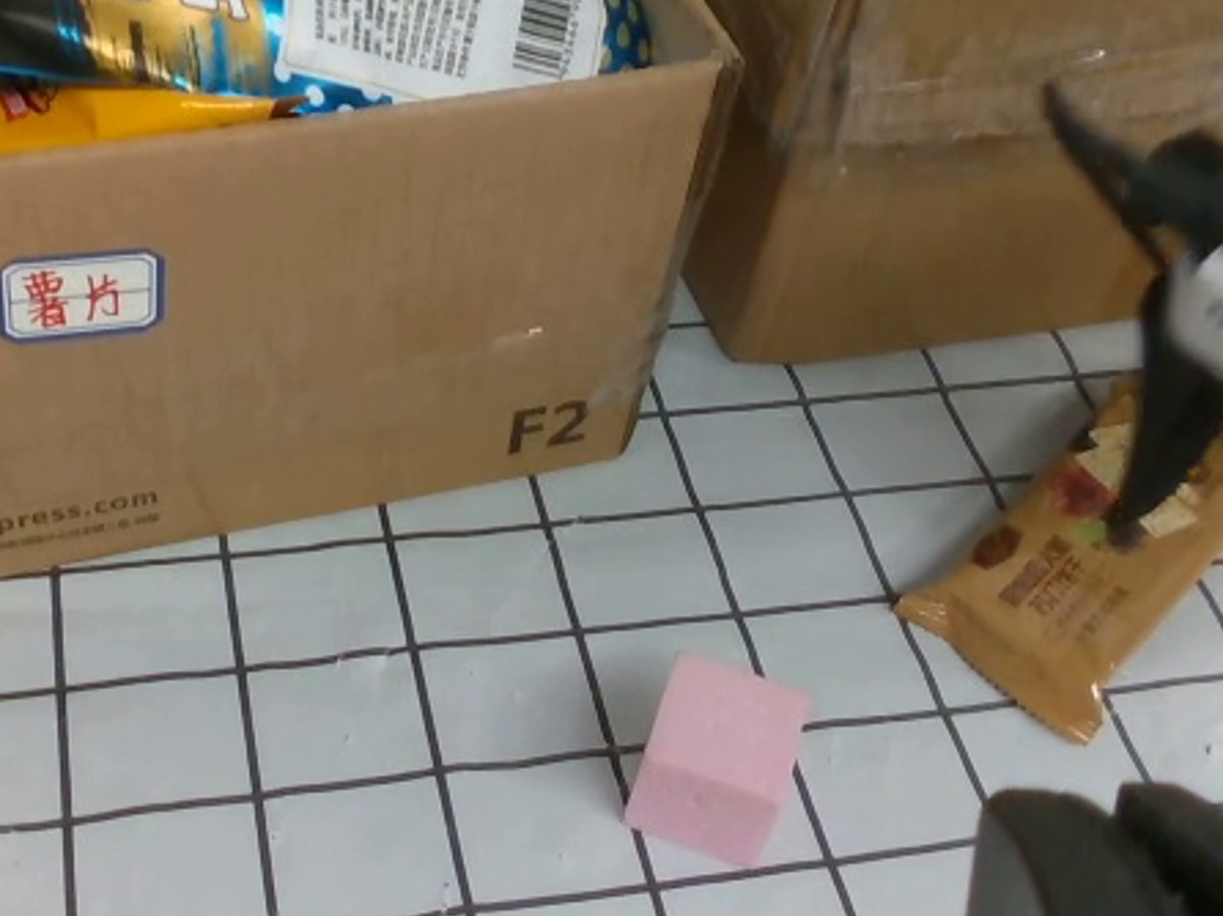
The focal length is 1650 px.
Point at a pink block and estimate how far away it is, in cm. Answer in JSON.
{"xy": [717, 772], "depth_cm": 39.9}
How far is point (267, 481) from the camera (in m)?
0.462
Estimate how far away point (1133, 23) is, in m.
0.448
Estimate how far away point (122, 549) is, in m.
0.466
